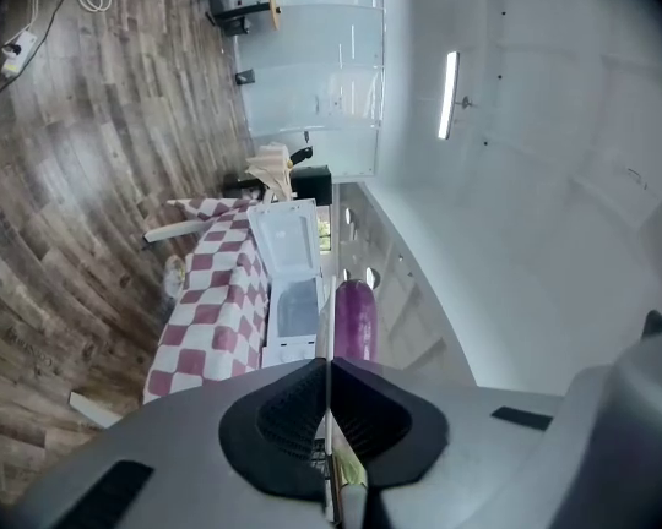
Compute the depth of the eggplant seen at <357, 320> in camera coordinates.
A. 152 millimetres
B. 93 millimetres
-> A.
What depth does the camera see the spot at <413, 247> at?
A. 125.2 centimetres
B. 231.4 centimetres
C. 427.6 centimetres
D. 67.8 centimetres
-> B.
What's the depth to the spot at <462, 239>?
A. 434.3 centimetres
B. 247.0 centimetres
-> B.
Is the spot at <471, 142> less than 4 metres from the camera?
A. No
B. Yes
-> B.
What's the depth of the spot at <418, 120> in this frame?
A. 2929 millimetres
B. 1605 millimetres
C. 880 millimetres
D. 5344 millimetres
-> A.
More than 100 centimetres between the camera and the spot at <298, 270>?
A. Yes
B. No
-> B.
